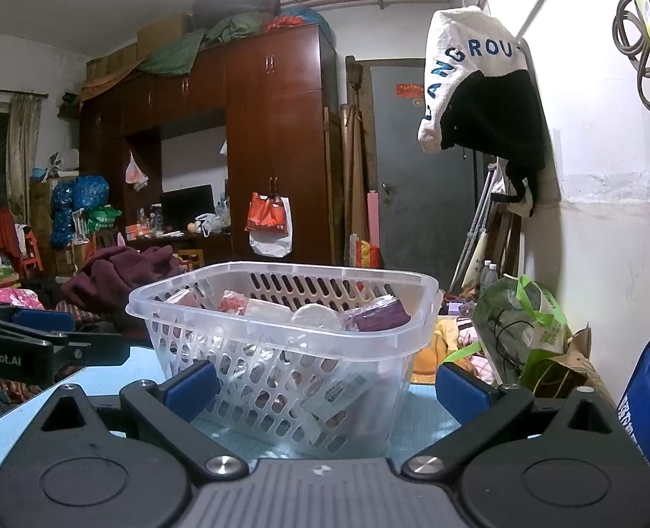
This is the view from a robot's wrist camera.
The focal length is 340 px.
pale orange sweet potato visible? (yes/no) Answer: no
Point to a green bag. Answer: <521, 325>
